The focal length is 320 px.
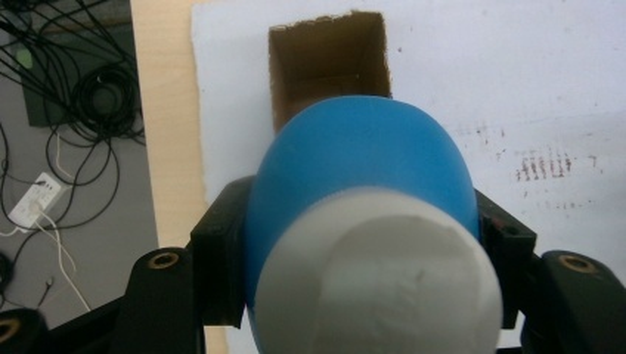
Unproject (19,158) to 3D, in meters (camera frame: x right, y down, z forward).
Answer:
(-1.029, -0.065, 1.118)

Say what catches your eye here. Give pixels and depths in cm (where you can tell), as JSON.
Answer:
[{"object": "cap", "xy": [380, 278]}, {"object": "box", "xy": [329, 62], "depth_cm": 36.4}, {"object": "bottle", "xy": [355, 183]}]

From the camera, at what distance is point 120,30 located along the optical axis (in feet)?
3.511

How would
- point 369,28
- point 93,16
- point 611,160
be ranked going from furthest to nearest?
1. point 93,16
2. point 611,160
3. point 369,28

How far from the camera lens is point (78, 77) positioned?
3.524ft

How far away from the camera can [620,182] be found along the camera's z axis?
0.417m

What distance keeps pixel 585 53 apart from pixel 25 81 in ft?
4.913

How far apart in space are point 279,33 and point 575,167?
0.417 meters

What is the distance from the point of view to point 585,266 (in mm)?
66

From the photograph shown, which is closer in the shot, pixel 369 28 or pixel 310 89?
pixel 369 28

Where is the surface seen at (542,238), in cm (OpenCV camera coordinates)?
(30.7, 8.2, 42.2)

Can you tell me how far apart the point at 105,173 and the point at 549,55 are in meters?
1.260

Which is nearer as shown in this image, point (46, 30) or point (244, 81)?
point (244, 81)

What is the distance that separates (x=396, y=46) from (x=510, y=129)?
0.186 m

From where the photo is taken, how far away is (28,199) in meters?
1.122

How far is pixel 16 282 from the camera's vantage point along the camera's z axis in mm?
1140

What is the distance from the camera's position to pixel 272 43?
280 millimetres

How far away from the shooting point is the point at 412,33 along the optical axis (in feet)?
1.381
